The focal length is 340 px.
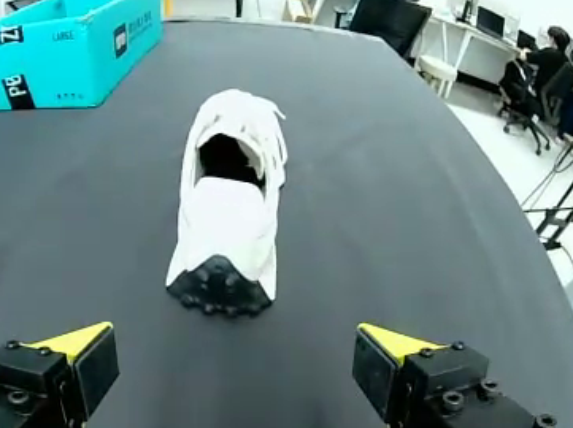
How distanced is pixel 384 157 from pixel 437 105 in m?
0.312

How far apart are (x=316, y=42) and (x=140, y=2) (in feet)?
1.603

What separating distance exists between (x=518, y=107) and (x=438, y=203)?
135.14 inches

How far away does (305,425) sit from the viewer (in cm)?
20.9

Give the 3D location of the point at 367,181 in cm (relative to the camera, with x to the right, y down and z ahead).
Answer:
(10.3, -4.0, 41.6)

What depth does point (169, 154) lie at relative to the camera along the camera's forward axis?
15.52 inches

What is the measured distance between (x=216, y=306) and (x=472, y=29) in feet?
10.976

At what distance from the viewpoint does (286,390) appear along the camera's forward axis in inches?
8.90

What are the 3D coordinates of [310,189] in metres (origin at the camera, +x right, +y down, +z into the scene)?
(0.028, -0.028, 0.388)

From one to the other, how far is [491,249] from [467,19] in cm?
335.3

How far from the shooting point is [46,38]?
1.154ft

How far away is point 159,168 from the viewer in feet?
1.224

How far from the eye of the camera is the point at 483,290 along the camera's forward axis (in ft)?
1.047

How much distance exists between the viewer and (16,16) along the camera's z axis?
441mm

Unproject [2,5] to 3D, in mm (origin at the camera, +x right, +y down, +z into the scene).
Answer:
(-2669, -2057, 1874)

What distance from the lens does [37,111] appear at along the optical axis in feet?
1.413

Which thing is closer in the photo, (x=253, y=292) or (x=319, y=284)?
(x=253, y=292)

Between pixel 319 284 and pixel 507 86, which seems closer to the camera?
pixel 319 284

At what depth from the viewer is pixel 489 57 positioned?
3.085m

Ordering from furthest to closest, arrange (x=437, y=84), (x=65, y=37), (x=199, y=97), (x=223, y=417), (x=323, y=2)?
(x=437, y=84) → (x=323, y=2) → (x=199, y=97) → (x=65, y=37) → (x=223, y=417)

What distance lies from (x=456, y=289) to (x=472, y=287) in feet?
0.079

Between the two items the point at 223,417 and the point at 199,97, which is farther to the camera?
the point at 199,97

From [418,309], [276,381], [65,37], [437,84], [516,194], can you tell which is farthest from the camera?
[437,84]
